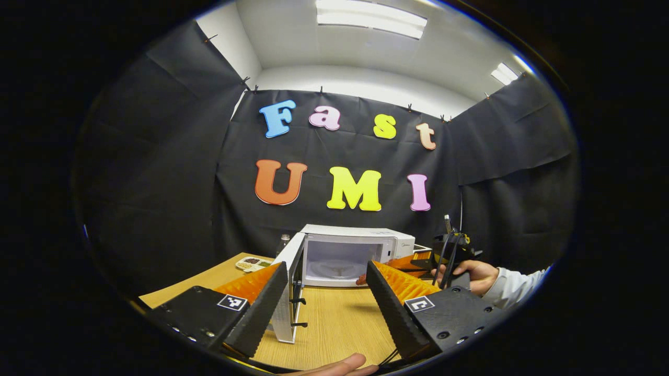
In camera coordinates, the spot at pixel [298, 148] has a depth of 100.4 centimeters.
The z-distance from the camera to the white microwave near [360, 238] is 50.0 centimeters.
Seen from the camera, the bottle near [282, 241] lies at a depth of 53.4 centimeters.
